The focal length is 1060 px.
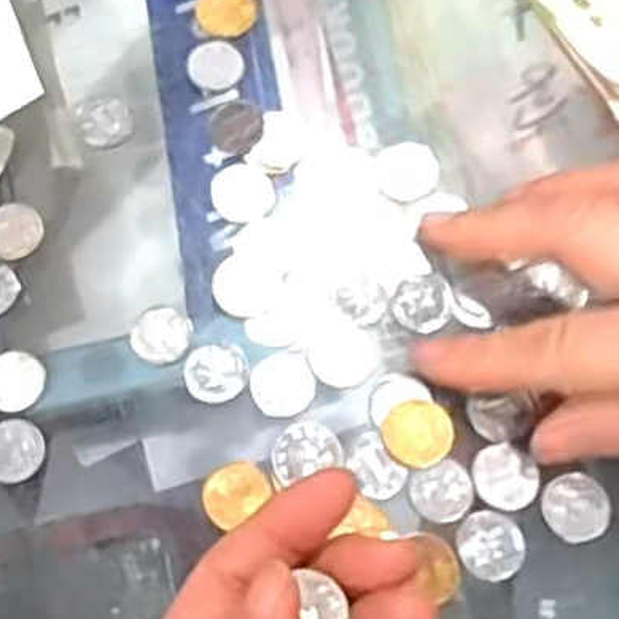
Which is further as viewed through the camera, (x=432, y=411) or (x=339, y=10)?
(x=339, y=10)

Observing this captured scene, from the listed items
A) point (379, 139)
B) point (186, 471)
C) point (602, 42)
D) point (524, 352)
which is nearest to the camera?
point (524, 352)

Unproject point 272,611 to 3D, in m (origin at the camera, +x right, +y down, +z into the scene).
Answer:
(-0.009, 0.070, 0.245)

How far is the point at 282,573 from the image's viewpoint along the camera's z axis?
0.821 ft

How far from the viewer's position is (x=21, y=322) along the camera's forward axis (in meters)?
0.46

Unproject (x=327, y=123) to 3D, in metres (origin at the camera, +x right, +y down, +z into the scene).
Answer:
(0.008, -0.086, 0.494)

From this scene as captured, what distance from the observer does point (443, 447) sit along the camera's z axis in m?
0.31

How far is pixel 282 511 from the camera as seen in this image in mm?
259

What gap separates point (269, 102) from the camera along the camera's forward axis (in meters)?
0.48

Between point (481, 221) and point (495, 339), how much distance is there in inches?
1.35

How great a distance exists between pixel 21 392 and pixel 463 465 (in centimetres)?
13.1

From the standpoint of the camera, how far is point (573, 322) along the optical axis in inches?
11.10

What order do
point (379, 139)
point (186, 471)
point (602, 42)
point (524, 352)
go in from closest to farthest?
point (524, 352) → point (602, 42) → point (186, 471) → point (379, 139)

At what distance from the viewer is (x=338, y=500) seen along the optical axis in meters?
0.26

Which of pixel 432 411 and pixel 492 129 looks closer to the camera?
pixel 432 411

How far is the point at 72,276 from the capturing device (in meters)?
0.47

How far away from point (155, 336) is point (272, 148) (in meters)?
0.18

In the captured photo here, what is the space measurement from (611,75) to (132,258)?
0.718ft

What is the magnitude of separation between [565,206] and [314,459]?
98 millimetres

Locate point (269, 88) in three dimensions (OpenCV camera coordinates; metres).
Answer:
(-0.018, -0.099, 0.478)

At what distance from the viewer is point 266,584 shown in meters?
0.25

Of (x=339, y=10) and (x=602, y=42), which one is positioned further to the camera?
(x=339, y=10)

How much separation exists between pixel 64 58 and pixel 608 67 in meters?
0.27
